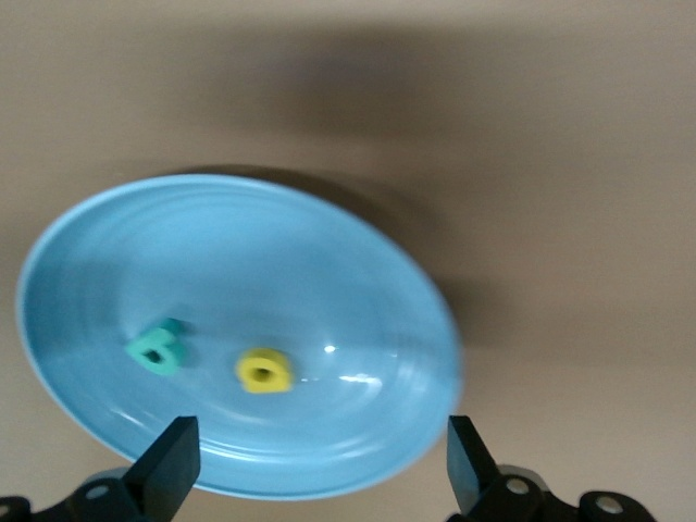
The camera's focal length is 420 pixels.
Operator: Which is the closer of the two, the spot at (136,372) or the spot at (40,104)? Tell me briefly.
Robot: The spot at (40,104), it seems.
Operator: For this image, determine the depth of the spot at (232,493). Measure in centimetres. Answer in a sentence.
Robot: Its depth is about 24.2 cm.
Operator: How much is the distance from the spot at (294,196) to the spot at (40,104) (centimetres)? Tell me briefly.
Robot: Just about 10.4 cm.
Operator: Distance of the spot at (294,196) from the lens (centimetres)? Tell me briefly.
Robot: Estimated at 15.2 cm.
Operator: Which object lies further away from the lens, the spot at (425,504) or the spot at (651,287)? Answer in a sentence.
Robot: The spot at (425,504) is the more distant one.
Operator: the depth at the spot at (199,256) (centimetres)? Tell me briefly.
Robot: About 18.4 cm.
